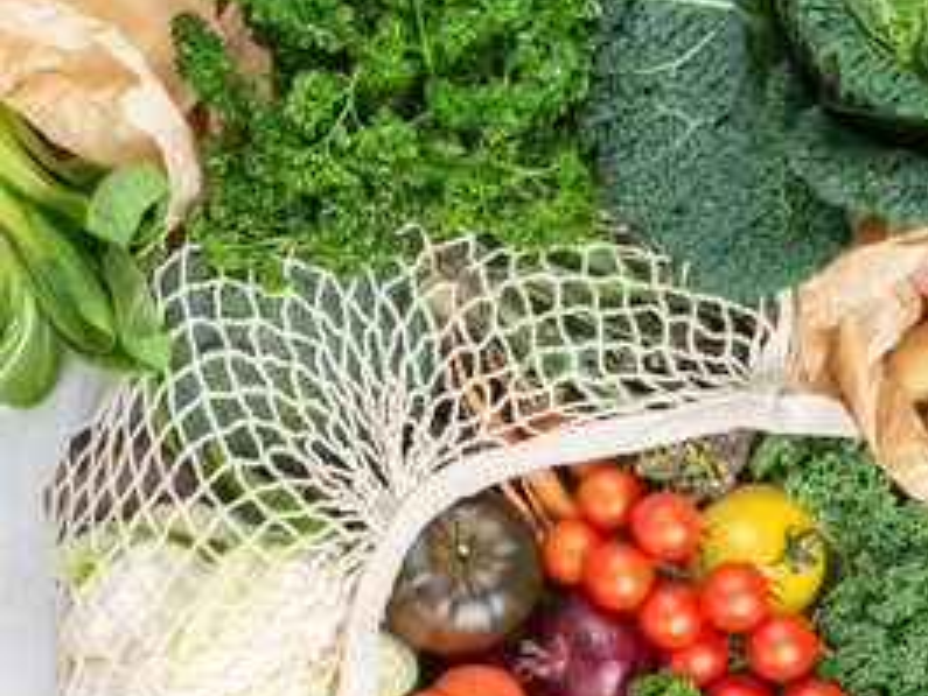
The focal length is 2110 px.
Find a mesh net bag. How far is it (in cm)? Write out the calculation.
Location: (341, 491)
Opposite edges: (68, 687), (663, 267)
Apparent size = √((663 - 68)² + (687 - 267)²) = 728 px
Real size ≈ 30.0 cm
Depth = focal length × real size / apparent size = 2110 × 30.0 / 728 = 87.0 cm
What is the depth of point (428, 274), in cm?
86.6
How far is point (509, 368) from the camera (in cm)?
87.0
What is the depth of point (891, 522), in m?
0.912
